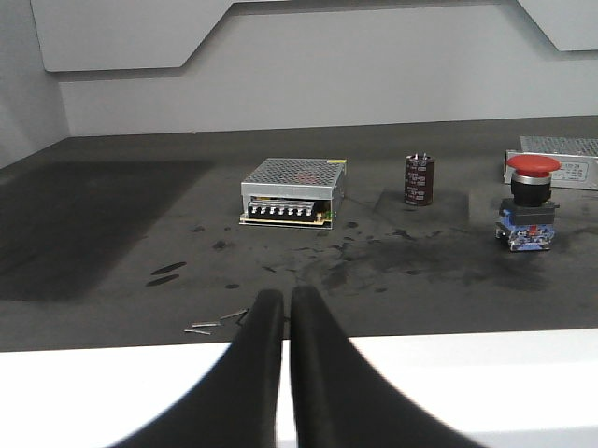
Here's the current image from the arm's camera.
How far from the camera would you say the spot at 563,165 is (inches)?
approx. 21.0 inches

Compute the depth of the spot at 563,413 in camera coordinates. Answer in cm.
approx. 20.3 centimeters

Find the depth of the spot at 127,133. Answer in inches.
approx. 38.0 inches

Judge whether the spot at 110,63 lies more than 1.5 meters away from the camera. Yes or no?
no

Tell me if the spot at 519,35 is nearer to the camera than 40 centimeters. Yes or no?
no

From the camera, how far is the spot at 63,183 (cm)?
approx. 64.4 centimeters

